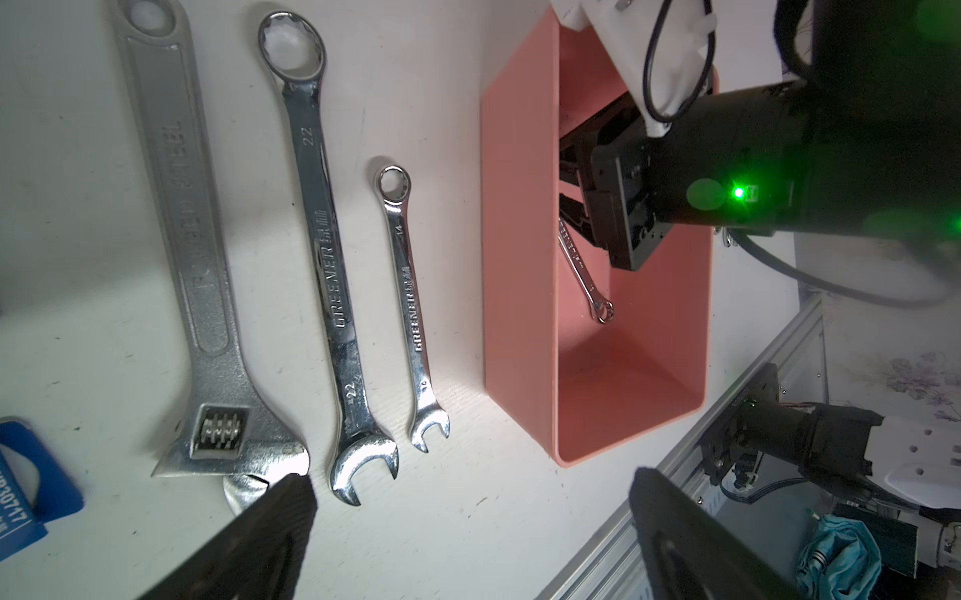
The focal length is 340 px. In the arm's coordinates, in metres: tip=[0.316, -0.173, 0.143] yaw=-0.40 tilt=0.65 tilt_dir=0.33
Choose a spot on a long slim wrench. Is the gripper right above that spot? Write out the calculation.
Long slim wrench: at (428, 415)
Where the gripper would land: (370, 372)
Offset right in the picture ≈ 0.037 m
Offset up in the picture ≈ -0.032 m
Picture right, in the arm's axes = (cos(yaw), sin(yaw)) = (cos(-0.40), sin(-0.40)) = (0.921, -0.389)
Picture up, in the arm's axes = (-sin(yaw), cos(yaw)) = (0.389, 0.921)
Move = offset right × picture right + offset up × picture up = 0.037 × (0.921, -0.389) + (-0.032) × (0.389, 0.921) = (0.022, -0.044) m
Goal = tip + move = (0.316, -0.173) + (0.022, -0.044) = (0.338, -0.217) m
Length of the move = √(0.022² + (-0.044)²) = 0.049 m
Lined up (within 0.02 m)? 0.049 ≥ 0.02, so no
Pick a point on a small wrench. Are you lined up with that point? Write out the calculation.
Small wrench: at (602, 309)
Where the gripper would land: (370, 372)
Offset right in the picture ≈ 0.202 m
Offset up in the picture ≈ 0.028 m
Picture right, in the arm's axes = (cos(yaw), sin(yaw)) = (cos(-0.40), sin(-0.40)) = (0.921, -0.389)
Picture up, in the arm's axes = (-sin(yaw), cos(yaw)) = (0.389, 0.921)
Move = offset right × picture right + offset up × picture up = 0.202 × (0.921, -0.389) + 0.028 × (0.389, 0.921) = (0.197, -0.053) m
Goal = tip + move = (0.316, -0.173) + (0.197, -0.053) = (0.513, -0.226) m
Length of the move = √(0.197² + (-0.053)²) = 0.204 m
Lined up (within 0.02 m)? 0.204 ≥ 0.02, so no
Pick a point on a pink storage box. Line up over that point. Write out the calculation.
Pink storage box: at (635, 390)
Where the gripper would land: (370, 372)
Offset right in the picture ≈ 0.195 m
Offset up in the picture ≈ -0.029 m
Picture right, in the arm's axes = (cos(yaw), sin(yaw)) = (cos(-0.40), sin(-0.40)) = (0.921, -0.389)
Picture up, in the arm's axes = (-sin(yaw), cos(yaw)) = (0.389, 0.921)
Move = offset right × picture right + offset up × picture up = 0.195 × (0.921, -0.389) + (-0.029) × (0.389, 0.921) = (0.168, -0.103) m
Goal = tip + move = (0.316, -0.173) + (0.168, -0.103) = (0.484, -0.276) m
Length of the move = √(0.168² + (-0.103)²) = 0.197 m
Lined up before moving (within 0.02 m)? 0.197 ≥ 0.02, so no
